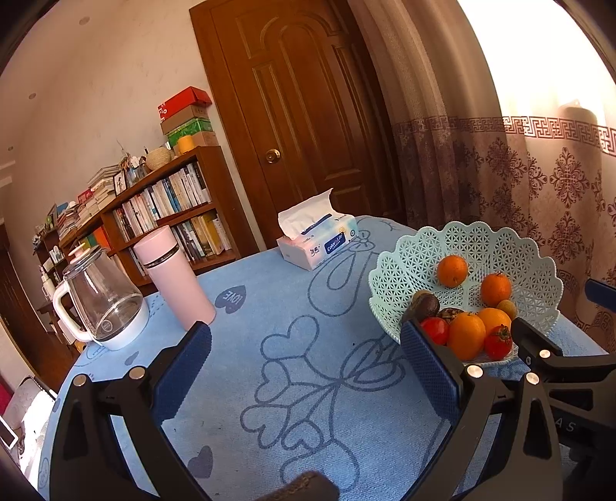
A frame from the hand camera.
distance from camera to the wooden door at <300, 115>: 102.1 centimeters
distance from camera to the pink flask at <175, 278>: 30.2 centimeters
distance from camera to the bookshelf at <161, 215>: 109.3 centimeters
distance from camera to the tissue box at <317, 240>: 39.3 centimeters
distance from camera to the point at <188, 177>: 100.7 centimeters
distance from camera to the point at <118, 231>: 113.9 centimeters
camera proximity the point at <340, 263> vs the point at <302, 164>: the point at <340, 263>
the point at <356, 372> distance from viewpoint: 20.5 centimeters
